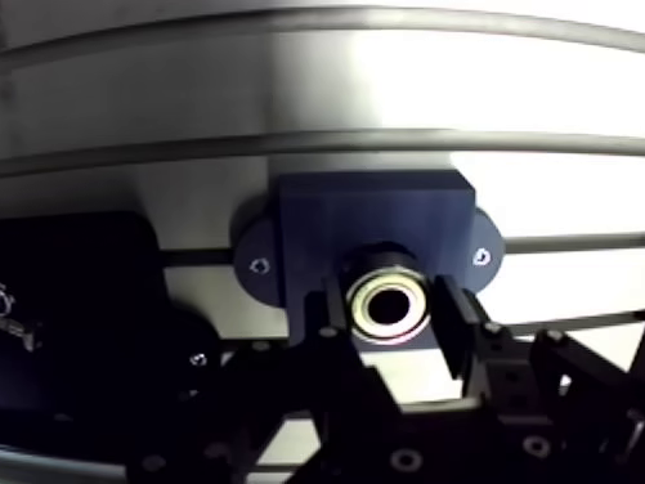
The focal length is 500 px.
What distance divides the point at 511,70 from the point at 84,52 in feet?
0.577

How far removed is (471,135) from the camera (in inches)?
7.97

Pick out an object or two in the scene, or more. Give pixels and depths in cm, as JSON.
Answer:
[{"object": "bearing", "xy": [386, 305], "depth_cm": 18.5}, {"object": "blue housing", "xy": [366, 216], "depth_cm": 18.4}]

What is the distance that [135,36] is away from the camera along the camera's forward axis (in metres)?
0.177

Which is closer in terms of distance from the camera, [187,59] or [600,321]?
[187,59]

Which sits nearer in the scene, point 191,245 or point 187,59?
point 187,59

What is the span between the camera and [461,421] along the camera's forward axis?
102 mm

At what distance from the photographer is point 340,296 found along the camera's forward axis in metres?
0.161

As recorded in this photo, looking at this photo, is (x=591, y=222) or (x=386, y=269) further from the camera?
(x=591, y=222)

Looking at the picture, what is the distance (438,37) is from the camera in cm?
17.8

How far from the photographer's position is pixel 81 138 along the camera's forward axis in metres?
0.190

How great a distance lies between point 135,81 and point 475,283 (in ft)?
0.557

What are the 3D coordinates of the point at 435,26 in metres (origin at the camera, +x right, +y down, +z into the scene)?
(0.046, -0.087, 0.182)

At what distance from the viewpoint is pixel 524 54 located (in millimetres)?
181

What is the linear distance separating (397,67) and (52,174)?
156 millimetres

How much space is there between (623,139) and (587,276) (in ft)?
0.237

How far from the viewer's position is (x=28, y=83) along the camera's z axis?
0.177 m

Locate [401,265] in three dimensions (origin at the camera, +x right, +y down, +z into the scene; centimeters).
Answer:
(2.8, 0.9, 17.7)
